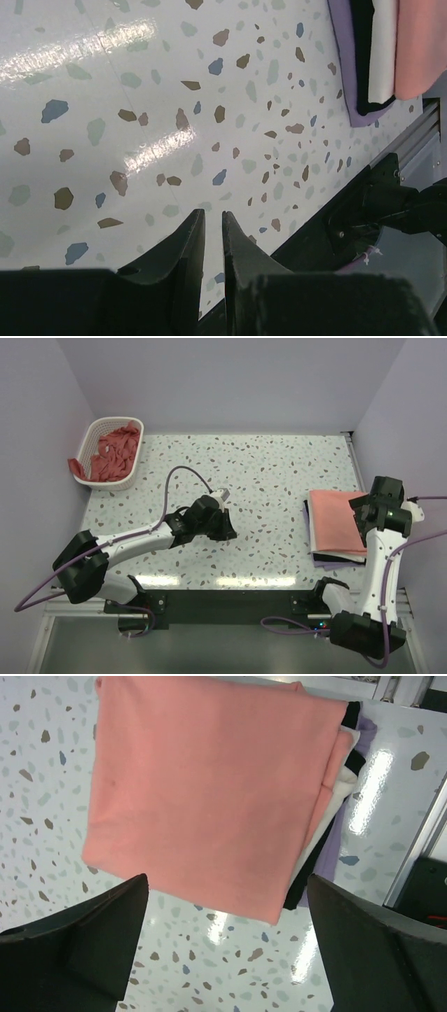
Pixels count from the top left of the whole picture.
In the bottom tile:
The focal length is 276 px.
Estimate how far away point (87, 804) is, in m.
0.40
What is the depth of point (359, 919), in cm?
9.0
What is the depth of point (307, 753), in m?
0.24
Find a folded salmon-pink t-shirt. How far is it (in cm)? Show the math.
Pixel: (209, 795)
Edges: (91, 788), (328, 806)
Size in pixels = sqrt((328 - 91)^2 + (806 - 788)^2) = 238 px
Real size ≈ 25.0 cm
Depth = focal length * real size / size in pixels = 276 * 25.0 / 238 = 29.0 cm
